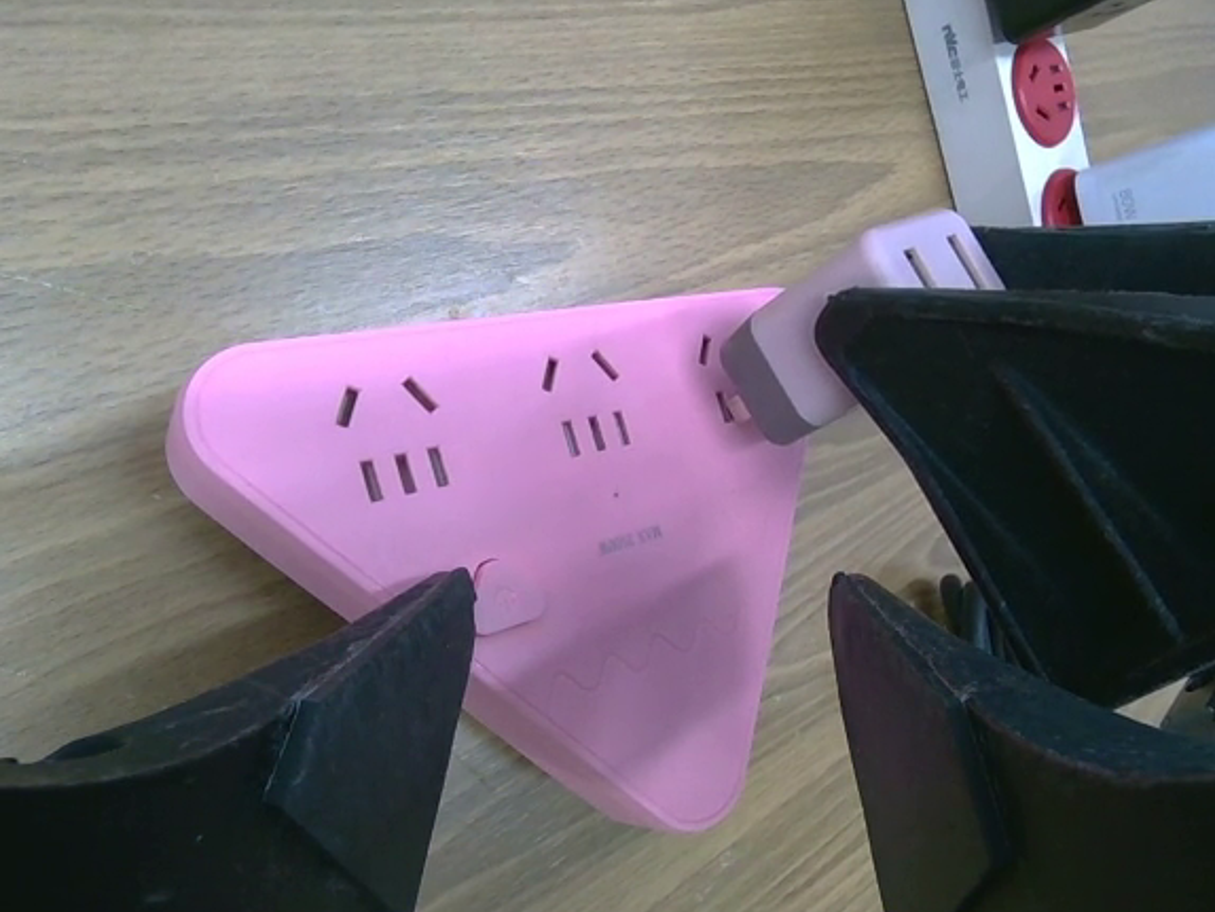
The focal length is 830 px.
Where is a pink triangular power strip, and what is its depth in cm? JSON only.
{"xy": [572, 456], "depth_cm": 17.1}
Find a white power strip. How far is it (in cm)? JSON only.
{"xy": [1000, 170], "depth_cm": 28.4}
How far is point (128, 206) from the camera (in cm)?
15.6
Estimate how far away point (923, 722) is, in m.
0.092
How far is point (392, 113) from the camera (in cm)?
18.4
